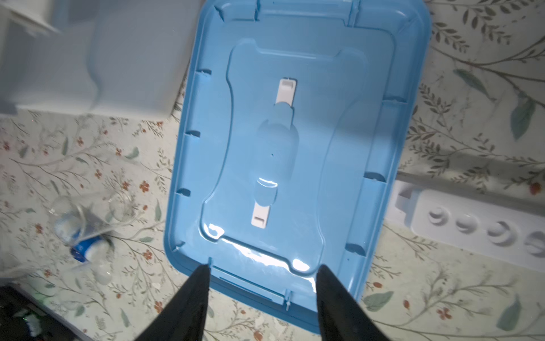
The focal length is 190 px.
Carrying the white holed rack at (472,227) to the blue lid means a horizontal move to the left in the frame.
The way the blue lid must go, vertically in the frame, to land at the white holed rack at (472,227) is down.
